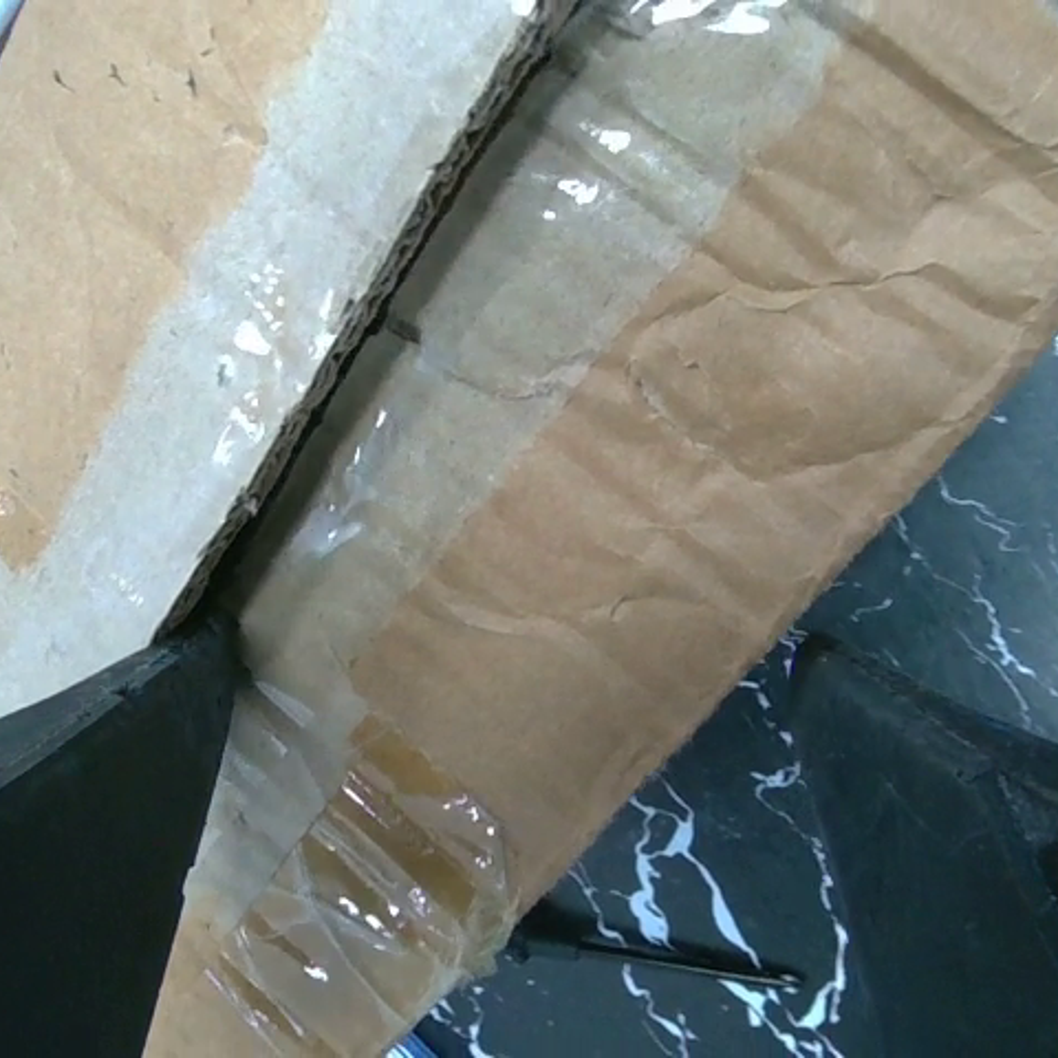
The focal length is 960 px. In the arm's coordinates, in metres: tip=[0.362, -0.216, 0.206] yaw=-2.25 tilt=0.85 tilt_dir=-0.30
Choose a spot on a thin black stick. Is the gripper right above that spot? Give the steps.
Thin black stick: pixel (666, 962)
Where the gripper would land: (507, 651)
Offset right in the image ≈ -0.020 m (measured in the arm's xy plane; from this camera angle, the point appears right of the landing spot)
Offset up in the image ≈ -0.157 m
Image right, in the arm's axes = (cos(yaw), sin(yaw)) = (cos(-2.25), sin(-2.25)) = (-0.628, -0.778)
Image up, in the arm's axes = (-sin(yaw), cos(yaw)) = (0.778, -0.628)
Move = offset right * image right + offset up * image up = -0.020 * (-0.628, -0.778) + (-0.157) * (0.778, -0.628) = (-0.110, 0.114) m
Goal = tip + move = (0.362, -0.216) + (-0.110, 0.114) = (0.252, -0.102) m
Distance to move = sqrt((-0.110)^2 + 0.114^2) = 0.158 m
Lined up (within 0.02 m)? 0.158 >= 0.02, so no
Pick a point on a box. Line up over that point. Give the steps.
Box: pixel (666, 422)
Where the gripper would land: (507, 651)
Offset right in the image ≈ 0.031 m
Offset up in the image ≈ 0.034 m
Image right, in the arm's axes = (cos(yaw), sin(yaw)) = (cos(-2.25), sin(-2.25)) = (-0.628, -0.778)
Image up, in the arm's axes = (-sin(yaw), cos(yaw)) = (0.778, -0.628)
Move = offset right * image right + offset up * image up = 0.031 * (-0.628, -0.778) + 0.034 * (0.778, -0.628) = (0.007, -0.045) m
Goal = tip + move = (0.362, -0.216) + (0.007, -0.045) = (0.369, -0.261) m
Distance to move = sqrt(0.007^2 + (-0.045)^2) = 0.046 m
Already lined up (within 0.02 m)? 0.046 >= 0.02, so no
